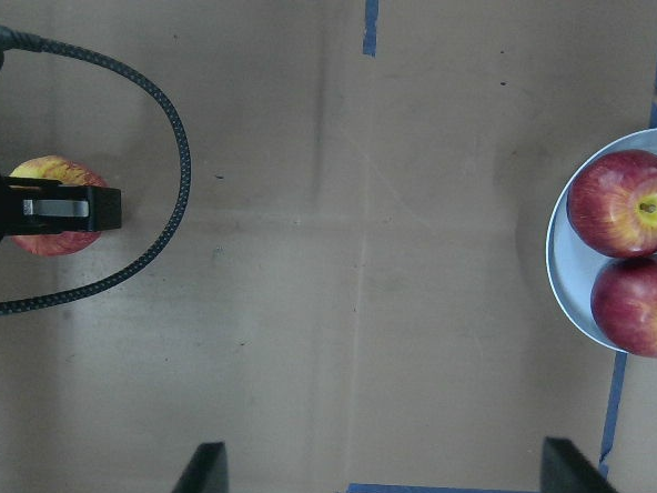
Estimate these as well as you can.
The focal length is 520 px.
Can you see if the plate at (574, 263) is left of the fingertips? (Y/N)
N
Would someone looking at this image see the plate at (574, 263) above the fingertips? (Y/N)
Y.
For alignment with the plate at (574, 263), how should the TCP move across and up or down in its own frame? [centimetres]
It's 17.4 centimetres to the right and 3.4 centimetres up in the gripper's frame.
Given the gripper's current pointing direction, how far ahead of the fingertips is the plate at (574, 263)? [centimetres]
26.6 centimetres more.
